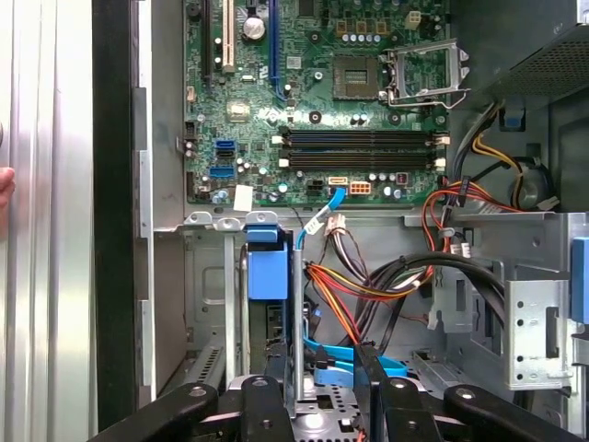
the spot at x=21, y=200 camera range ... 356 millimeters
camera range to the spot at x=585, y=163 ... 315 millimeters
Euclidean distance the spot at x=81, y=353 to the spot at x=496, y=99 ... 467 millimeters
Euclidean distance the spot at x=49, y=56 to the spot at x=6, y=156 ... 107 millimeters
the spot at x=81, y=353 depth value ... 358 millimeters
